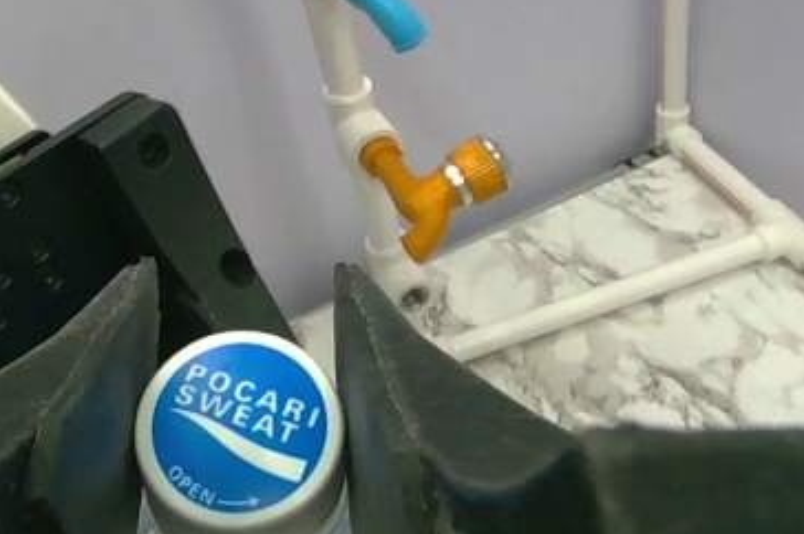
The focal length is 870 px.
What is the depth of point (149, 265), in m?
0.147
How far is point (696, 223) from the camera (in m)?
0.853
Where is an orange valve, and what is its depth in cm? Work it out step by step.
Location: (471, 175)
Edges: (393, 202), (497, 148)
Apparent size = sqrt((497 - 393)^2 + (202 - 148)^2) = 117 px
Real size ≈ 7.1 cm
Distance from the camera = focal length * real size / apparent size = 870 * 7.1 / 117 = 52.8 cm
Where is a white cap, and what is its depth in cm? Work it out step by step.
Location: (241, 413)
Edges: (138, 457), (341, 457)
Apparent size = 341 - 138 = 203 px
Real size ≈ 2.7 cm
Distance from the camera = focal length * real size / apparent size = 870 * 2.7 / 203 = 11.6 cm
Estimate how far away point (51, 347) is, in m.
0.106
